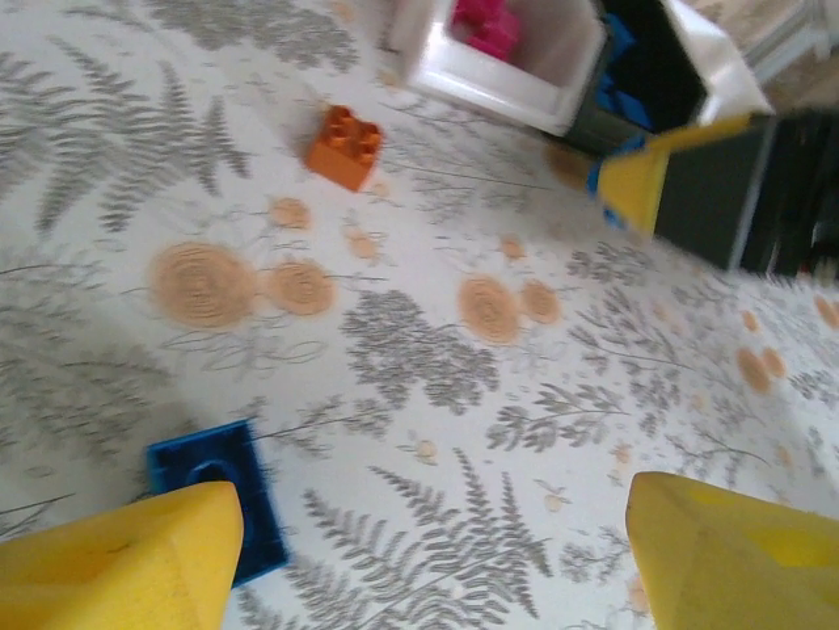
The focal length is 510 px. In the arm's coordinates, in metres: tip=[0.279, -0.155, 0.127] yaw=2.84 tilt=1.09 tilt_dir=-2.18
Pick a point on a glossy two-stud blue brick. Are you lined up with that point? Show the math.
Glossy two-stud blue brick: at (219, 453)
Going straight down, the gripper lands at: (291, 556)
Gap right in the picture ≈ -0.027 m
Gap up in the picture ≈ 0.029 m
Picture right, in the arm's axes = (cos(yaw), sin(yaw)) = (cos(2.84), sin(2.84)) = (-0.955, 0.297)
Picture up, in the arm's axes = (-sin(yaw), cos(yaw)) = (-0.297, -0.955)
Move = gap right * picture right + gap up * picture up = -0.027 * (-0.955, 0.297) + 0.029 * (-0.297, -0.955) = (0.017, -0.036) m
Target = tip + move = (0.279, -0.155) + (0.017, -0.036) = (0.296, -0.191) m
Length of the move = sqrt(0.017^2 + (-0.036)^2) = 0.040 m
Lined up (within 0.02 m)? 0.040 >= 0.02, so no
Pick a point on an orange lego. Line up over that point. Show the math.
Orange lego: at (345, 150)
Going straight down, the gripper lands at: (291, 556)
Gap right in the picture ≈ 0.001 m
Gap up in the picture ≈ 0.182 m
Picture right, in the arm's axes = (cos(yaw), sin(yaw)) = (cos(2.84), sin(2.84)) = (-0.955, 0.297)
Picture up, in the arm's axes = (-sin(yaw), cos(yaw)) = (-0.297, -0.955)
Move = gap right * picture right + gap up * picture up = 0.001 * (-0.955, 0.297) + 0.182 * (-0.297, -0.955) = (-0.055, -0.174) m
Target = tip + move = (0.279, -0.155) + (-0.055, -0.174) = (0.224, -0.329) m
Length of the move = sqrt((-0.055)^2 + (-0.174)^2) = 0.182 m
Lined up before the move (within 0.02 m)? 0.182 >= 0.02, so no
